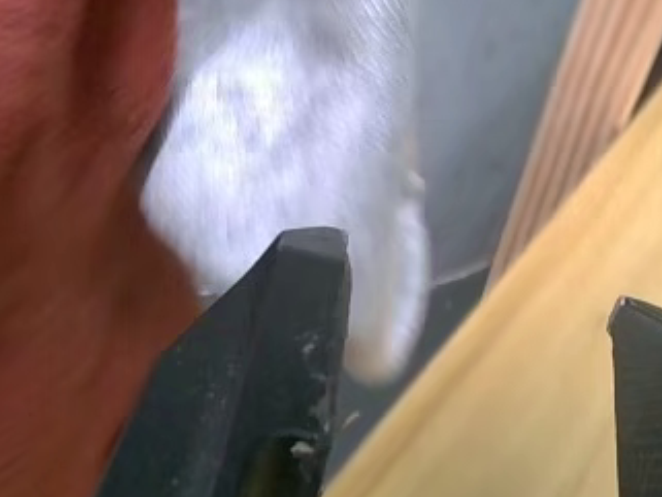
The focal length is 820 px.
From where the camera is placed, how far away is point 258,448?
6.3cm

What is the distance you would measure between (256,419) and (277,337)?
0.033 ft

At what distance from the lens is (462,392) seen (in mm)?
283

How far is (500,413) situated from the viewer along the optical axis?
0.901ft

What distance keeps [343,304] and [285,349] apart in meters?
0.01

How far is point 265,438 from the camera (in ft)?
0.21

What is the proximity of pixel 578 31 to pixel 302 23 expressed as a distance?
31.6cm

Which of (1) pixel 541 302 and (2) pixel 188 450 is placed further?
(1) pixel 541 302

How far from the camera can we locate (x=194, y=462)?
0.06 metres

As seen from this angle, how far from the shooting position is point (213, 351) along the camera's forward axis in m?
0.07

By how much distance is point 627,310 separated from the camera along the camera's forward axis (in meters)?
0.10

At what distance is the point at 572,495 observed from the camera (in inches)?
9.65

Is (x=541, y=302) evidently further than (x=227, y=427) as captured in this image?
Yes

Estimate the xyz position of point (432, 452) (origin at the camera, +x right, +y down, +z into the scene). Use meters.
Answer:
(0.033, 0.067, 0.265)

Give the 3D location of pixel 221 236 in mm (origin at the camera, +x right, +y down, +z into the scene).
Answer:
(-17, -2, 133)

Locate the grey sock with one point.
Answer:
[312, 67]

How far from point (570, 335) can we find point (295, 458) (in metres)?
0.25
